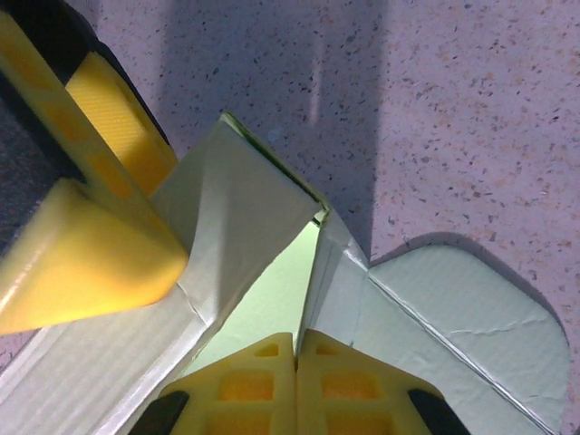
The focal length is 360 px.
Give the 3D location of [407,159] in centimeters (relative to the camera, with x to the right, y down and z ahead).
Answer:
(5.8, -3.1, 17.8)

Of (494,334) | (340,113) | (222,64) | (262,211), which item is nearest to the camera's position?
(262,211)

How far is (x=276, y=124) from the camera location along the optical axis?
0.667ft

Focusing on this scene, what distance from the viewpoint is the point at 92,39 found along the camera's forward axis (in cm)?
11.1

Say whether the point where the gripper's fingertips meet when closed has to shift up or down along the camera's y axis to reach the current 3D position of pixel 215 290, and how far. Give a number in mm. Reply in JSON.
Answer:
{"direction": "up", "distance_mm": 18}

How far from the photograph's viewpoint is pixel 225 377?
70mm

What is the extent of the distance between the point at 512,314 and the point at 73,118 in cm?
16.9

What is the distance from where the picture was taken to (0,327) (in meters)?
0.061

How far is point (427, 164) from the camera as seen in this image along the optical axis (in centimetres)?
17.5

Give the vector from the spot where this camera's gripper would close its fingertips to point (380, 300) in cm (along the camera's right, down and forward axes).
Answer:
(4.0, 0.2, 7.3)

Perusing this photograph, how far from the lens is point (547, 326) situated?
14.5 cm

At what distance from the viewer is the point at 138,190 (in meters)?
0.078

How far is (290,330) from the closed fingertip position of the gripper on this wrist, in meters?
0.083

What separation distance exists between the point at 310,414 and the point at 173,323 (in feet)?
0.143

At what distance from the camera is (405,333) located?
159 millimetres

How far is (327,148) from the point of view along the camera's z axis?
0.627 ft

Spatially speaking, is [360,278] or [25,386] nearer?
[25,386]

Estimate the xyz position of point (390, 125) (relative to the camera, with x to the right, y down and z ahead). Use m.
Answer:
(0.051, -0.050, 0.184)

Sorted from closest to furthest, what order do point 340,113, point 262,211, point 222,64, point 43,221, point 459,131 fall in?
1. point 43,221
2. point 262,211
3. point 459,131
4. point 340,113
5. point 222,64

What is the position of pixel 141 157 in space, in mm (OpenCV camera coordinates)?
(-48, -21, 114)

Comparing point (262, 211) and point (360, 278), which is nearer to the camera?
point (262, 211)

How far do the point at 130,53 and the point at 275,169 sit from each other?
22.2 centimetres

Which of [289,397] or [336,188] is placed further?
[336,188]

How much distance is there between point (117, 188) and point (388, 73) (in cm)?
16.7

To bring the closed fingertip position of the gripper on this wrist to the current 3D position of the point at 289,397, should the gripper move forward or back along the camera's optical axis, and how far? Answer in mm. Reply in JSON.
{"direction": "back", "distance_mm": 31}

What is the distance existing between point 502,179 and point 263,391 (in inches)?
5.87
